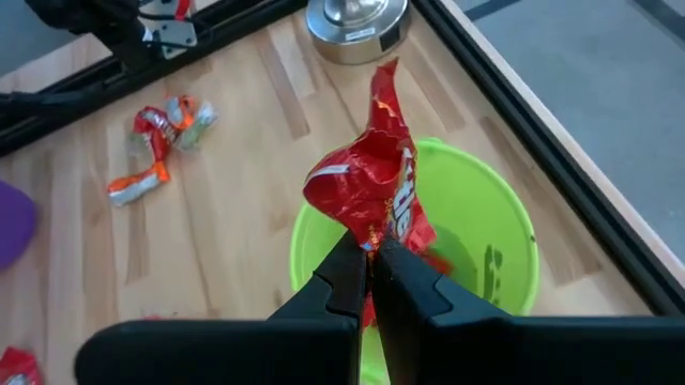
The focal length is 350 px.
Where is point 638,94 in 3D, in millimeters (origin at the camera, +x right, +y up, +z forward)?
(1015, 325, 1170)

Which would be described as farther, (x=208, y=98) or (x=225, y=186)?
(x=208, y=98)

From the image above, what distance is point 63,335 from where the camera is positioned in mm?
370

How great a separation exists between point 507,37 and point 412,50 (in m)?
1.217

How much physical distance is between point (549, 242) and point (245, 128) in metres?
0.344

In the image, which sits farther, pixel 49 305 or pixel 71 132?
pixel 71 132

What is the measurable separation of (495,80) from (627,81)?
1.214m

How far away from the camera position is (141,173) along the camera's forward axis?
0.420m

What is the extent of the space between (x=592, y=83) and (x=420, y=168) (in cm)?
132.9

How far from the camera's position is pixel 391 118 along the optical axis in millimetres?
102

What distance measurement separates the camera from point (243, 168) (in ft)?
1.321

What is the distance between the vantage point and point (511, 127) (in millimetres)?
344

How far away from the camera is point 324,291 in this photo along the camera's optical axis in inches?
2.66

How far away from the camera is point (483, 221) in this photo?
25.0 cm

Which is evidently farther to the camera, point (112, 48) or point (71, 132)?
point (71, 132)

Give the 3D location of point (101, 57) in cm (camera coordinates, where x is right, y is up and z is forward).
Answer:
(-38.5, 21.4, 55.4)

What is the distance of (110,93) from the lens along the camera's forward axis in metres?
0.493
